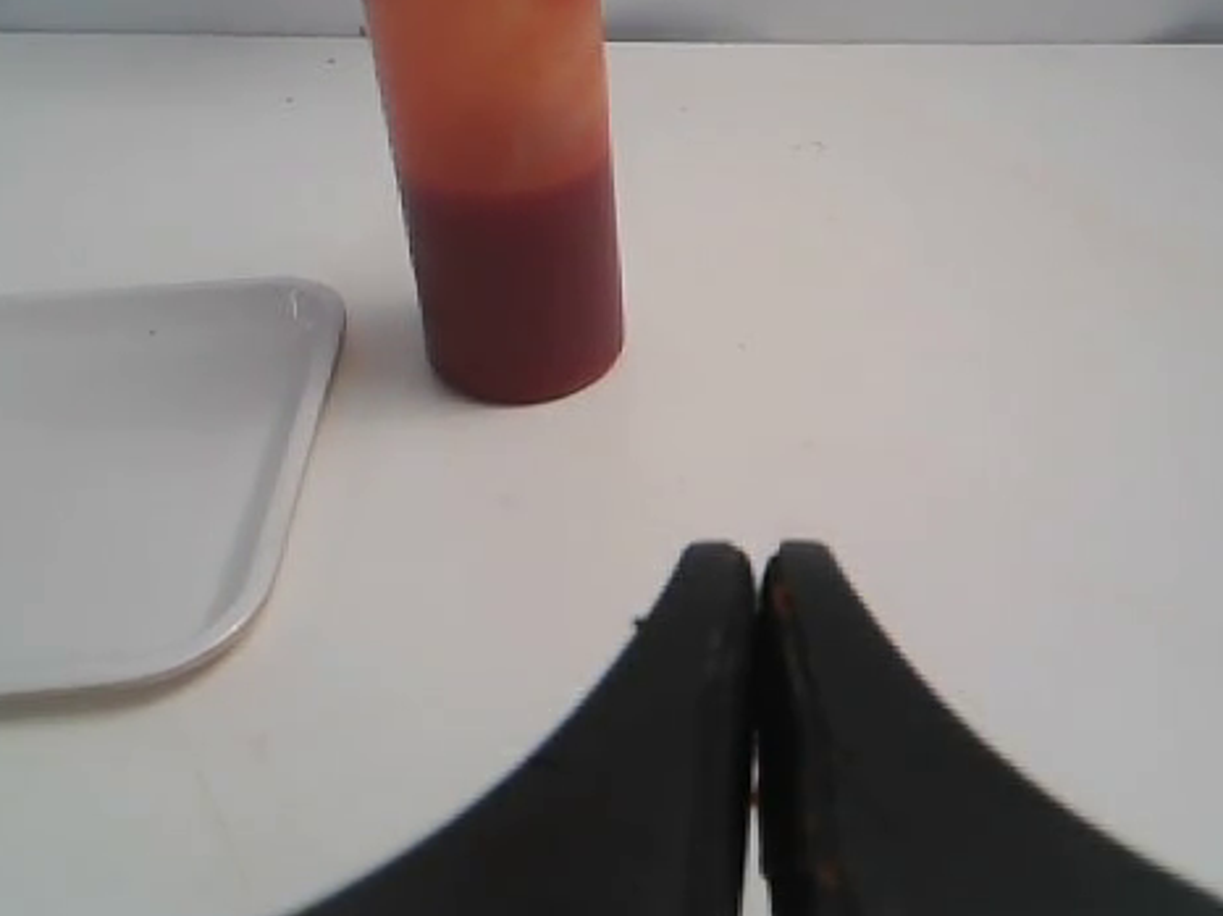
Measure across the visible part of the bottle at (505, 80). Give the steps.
Actual size ≈ 7.2 cm
Opposite edges: (383, 102), (605, 63)
Apparent size = √((605 - 383)² + (102 - 63)²) = 225 px
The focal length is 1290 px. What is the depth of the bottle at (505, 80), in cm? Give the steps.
Distance = focal length · actual size / apparent size = 1290 · 7.2 / 225 = 41.3 cm
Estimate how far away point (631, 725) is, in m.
0.088
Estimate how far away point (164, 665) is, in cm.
35.2
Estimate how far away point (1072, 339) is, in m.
0.502
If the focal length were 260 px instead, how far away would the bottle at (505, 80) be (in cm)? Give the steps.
Distance = focal length · actual size / apparent size = 260 · 7.2 / 225 = 8.3 cm
